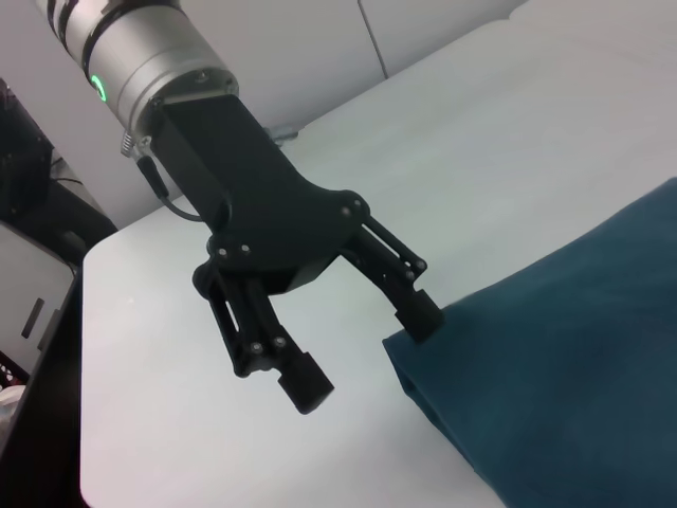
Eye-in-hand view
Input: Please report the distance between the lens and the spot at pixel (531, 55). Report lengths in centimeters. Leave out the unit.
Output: 68.8
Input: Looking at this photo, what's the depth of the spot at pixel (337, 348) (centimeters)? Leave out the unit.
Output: 46.0
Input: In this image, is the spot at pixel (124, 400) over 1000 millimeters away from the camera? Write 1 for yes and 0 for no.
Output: 0
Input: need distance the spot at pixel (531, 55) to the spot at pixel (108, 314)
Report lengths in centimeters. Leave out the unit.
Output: 51.2
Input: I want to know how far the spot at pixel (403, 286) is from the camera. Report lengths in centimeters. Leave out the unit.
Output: 29.5
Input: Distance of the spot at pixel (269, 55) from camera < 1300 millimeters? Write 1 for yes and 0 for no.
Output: 1
